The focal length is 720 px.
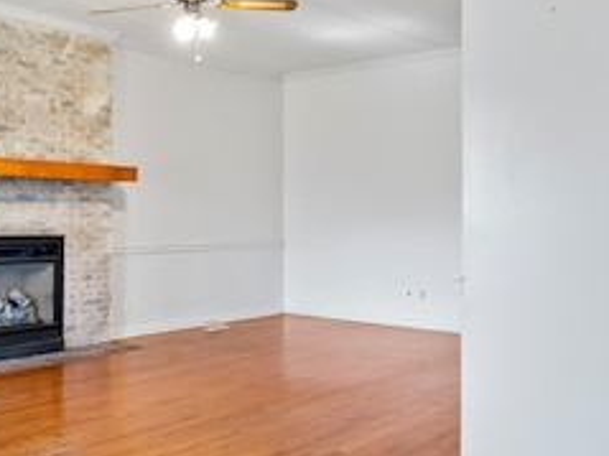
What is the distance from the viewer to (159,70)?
7411 mm

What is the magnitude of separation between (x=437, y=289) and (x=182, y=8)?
425cm

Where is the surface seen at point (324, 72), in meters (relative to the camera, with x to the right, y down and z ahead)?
(0.16, -1.84, 8.69)

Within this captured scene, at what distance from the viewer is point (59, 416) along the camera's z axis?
419 cm

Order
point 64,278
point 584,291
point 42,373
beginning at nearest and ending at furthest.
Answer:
point 584,291, point 42,373, point 64,278

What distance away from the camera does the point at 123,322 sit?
708 cm

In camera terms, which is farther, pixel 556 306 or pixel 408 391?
pixel 408 391

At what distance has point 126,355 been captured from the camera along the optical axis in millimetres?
6136

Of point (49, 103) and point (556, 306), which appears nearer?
point (556, 306)

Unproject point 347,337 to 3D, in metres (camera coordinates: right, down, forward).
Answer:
(0.33, 1.05, 7.42)

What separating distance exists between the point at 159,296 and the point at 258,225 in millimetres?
1752

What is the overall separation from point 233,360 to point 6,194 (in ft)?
7.78

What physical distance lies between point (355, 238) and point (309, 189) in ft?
2.72

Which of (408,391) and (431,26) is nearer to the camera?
(408,391)

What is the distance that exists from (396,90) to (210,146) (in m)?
2.10

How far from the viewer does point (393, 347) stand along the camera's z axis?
6.93m

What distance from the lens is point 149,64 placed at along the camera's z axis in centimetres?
728

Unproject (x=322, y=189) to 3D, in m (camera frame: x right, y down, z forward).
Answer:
(0.12, -0.47, 8.81)

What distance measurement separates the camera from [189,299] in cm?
784

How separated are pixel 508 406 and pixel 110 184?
15.3ft

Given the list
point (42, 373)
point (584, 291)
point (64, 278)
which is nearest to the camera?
point (584, 291)

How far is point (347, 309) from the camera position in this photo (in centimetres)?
863

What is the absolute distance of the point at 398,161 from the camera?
27.1 feet
